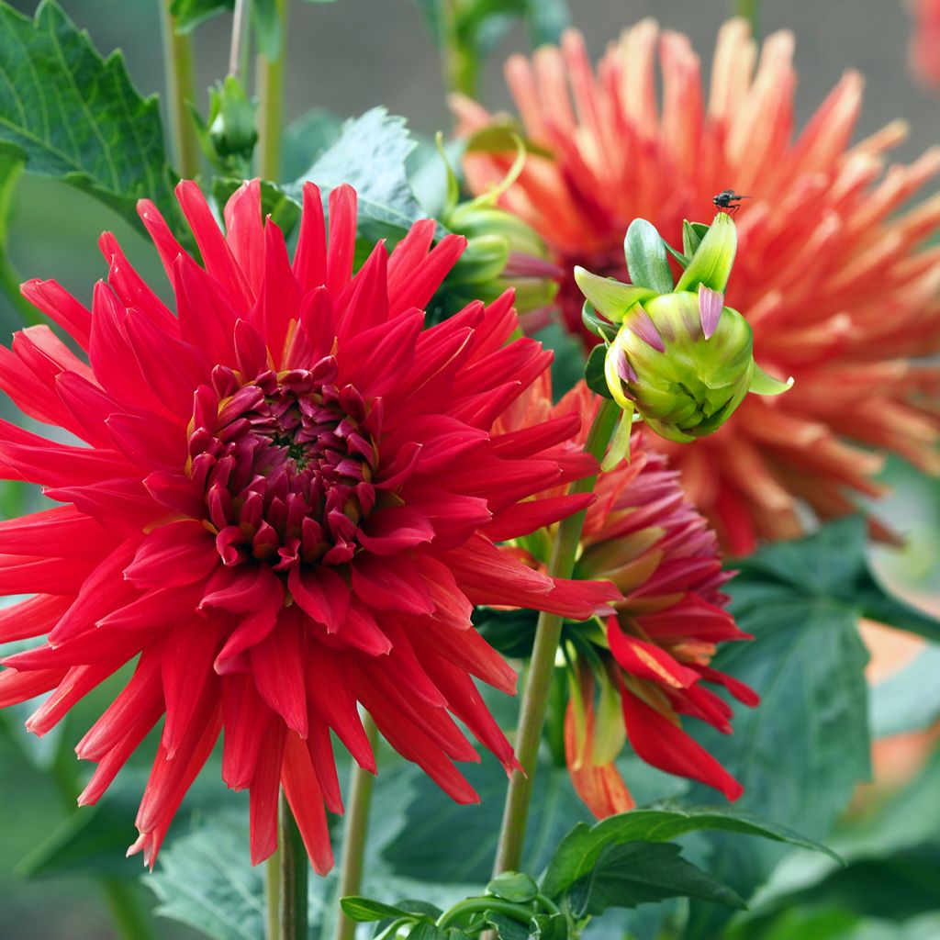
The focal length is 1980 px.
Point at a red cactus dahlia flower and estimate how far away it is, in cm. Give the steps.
Position in the image: (642, 624)
Edge pixels: (582, 384), (631, 805)
Span in pixels = sqrt((631 - 582)**2 + (805 - 384)**2) = 424 px
True span ~ 8.7 cm
Depth = focal length * true span / span in pixels = 1980 * 8.7 / 424 = 40.6 cm
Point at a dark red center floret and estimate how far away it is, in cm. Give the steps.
Position in the image: (285, 465)
Edge pixels: (270, 371), (300, 561)
Span in pixels = sqrt((300 - 270)**2 + (561 - 371)**2) = 192 px
True span ~ 3.6 cm
Depth = focal length * true span / span in pixels = 1980 * 3.6 / 192 = 37.1 cm
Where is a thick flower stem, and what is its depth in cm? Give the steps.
Position in the image: (546, 662)
Edge pixels: (497, 872), (606, 398)
Span in pixels = sqrt((606 - 497)**2 + (872 - 398)**2) = 486 px
True span ~ 9.3 cm
Depth = focal length * true span / span in pixels = 1980 * 9.3 / 486 = 37.9 cm
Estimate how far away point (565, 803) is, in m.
0.501
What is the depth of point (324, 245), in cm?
37.4
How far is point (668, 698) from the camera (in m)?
0.404
